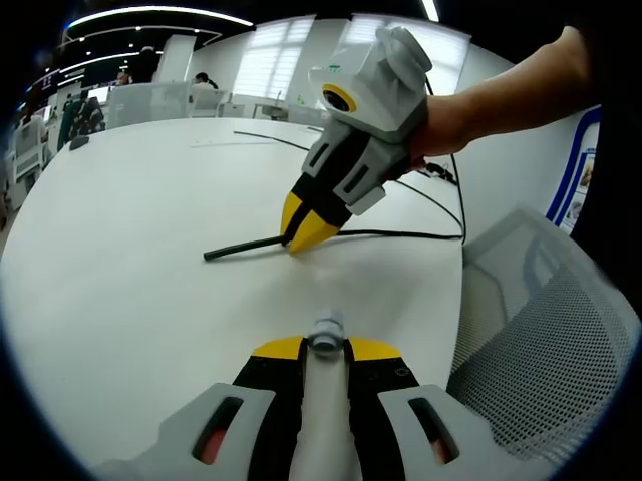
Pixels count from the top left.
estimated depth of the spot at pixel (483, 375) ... 114 millimeters
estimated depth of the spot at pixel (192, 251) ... 161 millimeters
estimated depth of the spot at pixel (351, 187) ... 165 millimeters
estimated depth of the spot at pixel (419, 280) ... 229 millimeters
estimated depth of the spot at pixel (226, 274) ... 156 millimeters
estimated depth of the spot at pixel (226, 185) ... 276 millimeters
